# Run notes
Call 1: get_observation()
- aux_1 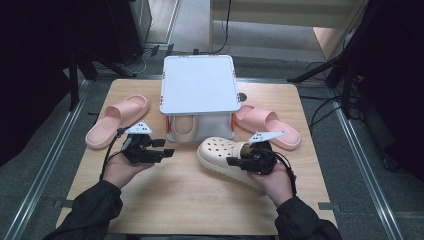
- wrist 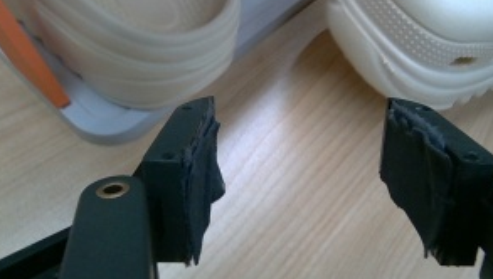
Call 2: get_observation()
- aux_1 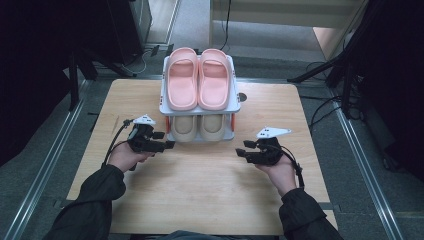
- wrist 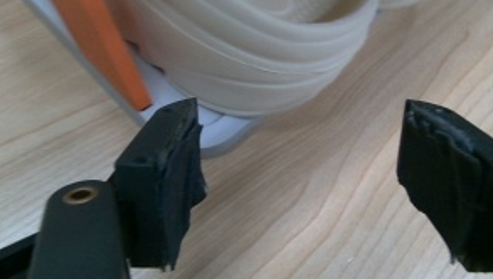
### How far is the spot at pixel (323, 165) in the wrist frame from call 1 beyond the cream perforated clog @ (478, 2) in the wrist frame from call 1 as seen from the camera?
About 0.049 m.

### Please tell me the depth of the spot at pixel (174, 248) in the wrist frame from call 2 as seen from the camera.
About 0.080 m.

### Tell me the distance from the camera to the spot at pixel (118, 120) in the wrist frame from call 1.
About 0.189 m.

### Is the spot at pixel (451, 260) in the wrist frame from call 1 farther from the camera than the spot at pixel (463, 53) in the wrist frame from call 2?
No.

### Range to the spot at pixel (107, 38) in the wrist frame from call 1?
About 0.157 m.

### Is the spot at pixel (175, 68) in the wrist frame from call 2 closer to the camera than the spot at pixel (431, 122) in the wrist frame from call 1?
No.

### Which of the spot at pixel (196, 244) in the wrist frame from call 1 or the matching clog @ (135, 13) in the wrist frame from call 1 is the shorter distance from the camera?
The spot at pixel (196, 244) in the wrist frame from call 1.

